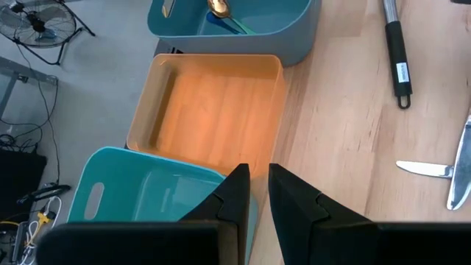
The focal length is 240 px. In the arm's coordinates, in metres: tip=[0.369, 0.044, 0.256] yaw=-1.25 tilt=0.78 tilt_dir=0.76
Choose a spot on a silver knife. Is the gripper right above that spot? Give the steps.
Silver knife: pixel (457, 172)
Where the gripper would land: (318, 205)
Gap right in the image ~ 0.165 m
Gap up in the image ~ 0.034 m
Image right, in the arm's axes = (cos(yaw), sin(yaw)) = (cos(-1.25), sin(-1.25)) = (0.315, -0.949)
Image up, in the arm's axes = (-sin(yaw), cos(yaw)) = (0.949, 0.315)
Move = gap right * image right + gap up * image up = 0.165 * (0.315, -0.949) + 0.034 * (0.949, 0.315) = (0.084, -0.146) m
Target = tip + move = (0.369, 0.044) + (0.084, -0.146) = (0.453, -0.102) m
Length of the move = sqrt(0.084**2 + (-0.146)**2) = 0.168 m
Lined up (within 0.02 m)? 0.168 >= 0.02, so no
